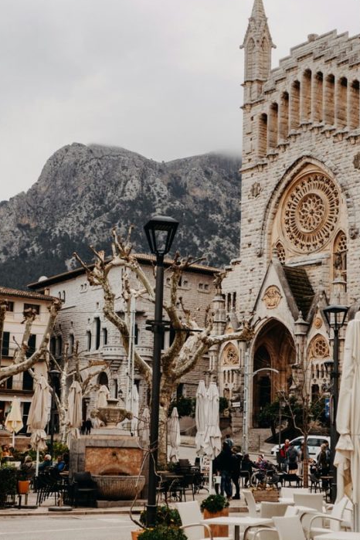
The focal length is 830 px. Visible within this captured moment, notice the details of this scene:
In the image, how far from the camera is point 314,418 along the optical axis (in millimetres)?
42268

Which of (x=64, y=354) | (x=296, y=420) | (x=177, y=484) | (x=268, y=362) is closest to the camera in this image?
(x=177, y=484)

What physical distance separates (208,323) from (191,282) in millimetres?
38259

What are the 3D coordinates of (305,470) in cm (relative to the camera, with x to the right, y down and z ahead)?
(366, 586, 2395)

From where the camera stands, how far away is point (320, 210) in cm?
5197

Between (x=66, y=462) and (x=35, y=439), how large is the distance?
4.60 feet

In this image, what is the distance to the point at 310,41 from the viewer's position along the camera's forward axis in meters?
55.2

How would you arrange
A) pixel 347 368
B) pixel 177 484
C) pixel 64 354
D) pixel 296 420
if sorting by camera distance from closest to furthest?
1. pixel 347 368
2. pixel 177 484
3. pixel 296 420
4. pixel 64 354

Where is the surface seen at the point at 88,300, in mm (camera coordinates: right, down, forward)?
(-7316, 2414, 66190)

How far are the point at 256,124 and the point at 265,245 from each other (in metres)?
8.73

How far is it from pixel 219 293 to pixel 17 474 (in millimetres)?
35800

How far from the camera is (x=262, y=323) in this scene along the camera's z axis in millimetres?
51293

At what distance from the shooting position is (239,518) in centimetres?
1079

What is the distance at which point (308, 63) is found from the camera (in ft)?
178

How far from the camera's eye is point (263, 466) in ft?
95.6

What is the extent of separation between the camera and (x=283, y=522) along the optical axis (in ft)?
31.6

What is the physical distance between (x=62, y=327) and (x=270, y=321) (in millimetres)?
23613

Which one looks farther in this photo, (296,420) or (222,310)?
(222,310)

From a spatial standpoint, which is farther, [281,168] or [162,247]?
[281,168]

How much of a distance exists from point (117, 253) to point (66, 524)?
13.1 metres

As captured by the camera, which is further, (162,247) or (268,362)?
(268,362)

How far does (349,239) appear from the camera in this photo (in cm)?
4857

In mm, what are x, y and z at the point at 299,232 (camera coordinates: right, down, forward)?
(7726, -2448, 53378)
